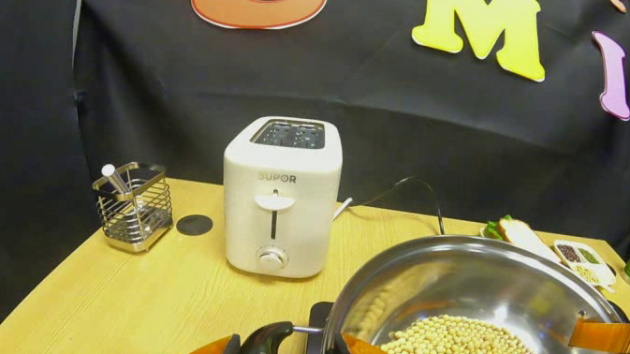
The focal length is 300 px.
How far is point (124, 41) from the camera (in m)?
0.43
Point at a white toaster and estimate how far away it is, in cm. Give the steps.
Location: (283, 194)
Opposite edges: (224, 191), (336, 202)
Size in pixels = sqrt((336 - 224)^2 + (202 - 191)^2) = 113 px
Actual size: about 10.3 cm
Distance = focal length * actual size / size in pixels = 300 * 10.3 / 113 = 27.3 cm
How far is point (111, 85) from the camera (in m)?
0.48
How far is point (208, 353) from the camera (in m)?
0.12
